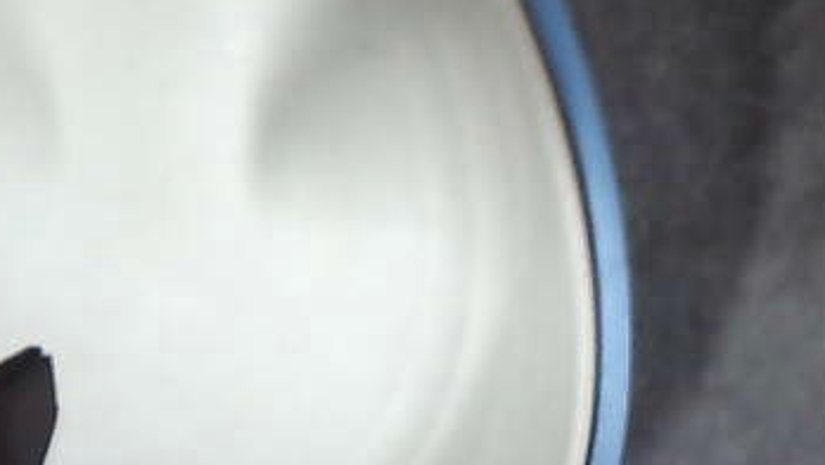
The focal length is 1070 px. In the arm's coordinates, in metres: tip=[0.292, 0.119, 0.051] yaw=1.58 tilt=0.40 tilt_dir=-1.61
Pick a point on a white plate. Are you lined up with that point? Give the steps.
White plate: pixel (105, 36)
Where the gripper would land: (502, 310)
Error right in the picture: about -0.062 m
Error up in the picture: about 0.029 m
Picture right, in the arm's axes = (cos(yaw), sin(yaw)) = (cos(1.58), sin(1.58)) = (-0.009, 1.000)
Picture up, in the arm's axes = (-sin(yaw), cos(yaw)) = (-1.000, -0.009)
Move = error right * picture right + error up * picture up = -0.062 * (-0.009, 1.000) + 0.029 * (-1.000, -0.009) = (-0.028, -0.062) m
Target = tip + move = (0.292, 0.119) + (-0.028, -0.062) = (0.264, 0.057) m
Distance to move = sqrt((-0.028)^2 + (-0.062)^2) = 0.068 m
Lined up (within 0.02 m)? 0.068 >= 0.02, so no
